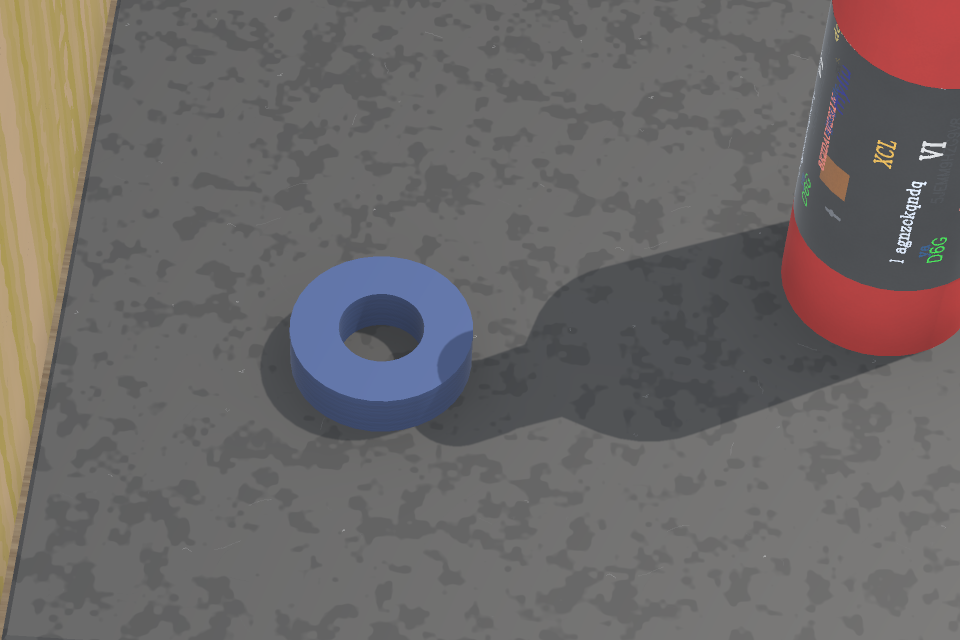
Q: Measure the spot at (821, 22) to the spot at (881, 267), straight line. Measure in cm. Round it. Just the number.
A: 18
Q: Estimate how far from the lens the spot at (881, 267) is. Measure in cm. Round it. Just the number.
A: 104
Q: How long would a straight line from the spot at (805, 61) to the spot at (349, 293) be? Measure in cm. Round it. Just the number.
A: 24
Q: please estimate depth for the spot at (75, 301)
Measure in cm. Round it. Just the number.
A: 108
